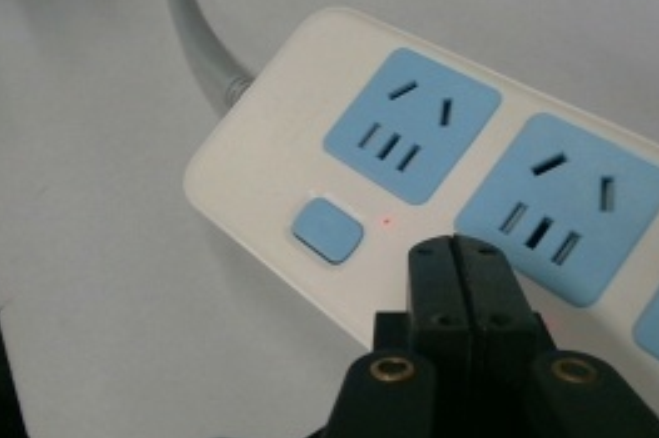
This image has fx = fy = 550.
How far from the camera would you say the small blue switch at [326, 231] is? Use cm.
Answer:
Somewhere near 12.9 cm.
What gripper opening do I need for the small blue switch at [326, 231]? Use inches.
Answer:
My estimate is 0.4 in.
